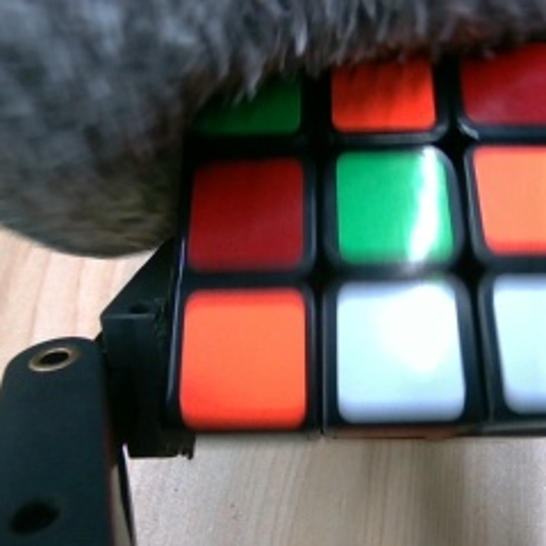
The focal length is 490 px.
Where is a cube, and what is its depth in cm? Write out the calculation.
Pixel: (390, 240)
Endpoints: (335, 209), (451, 205)
Size in the image = √((451 - 335)² + (209 - 205)²) = 116 px
Real size ≈ 1.7 cm
Distance = focal length · real size / size in the image = 490 · 1.7 / 116 = 7.2 cm
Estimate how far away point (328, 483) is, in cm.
14.2
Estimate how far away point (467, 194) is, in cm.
7.3
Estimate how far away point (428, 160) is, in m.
0.07
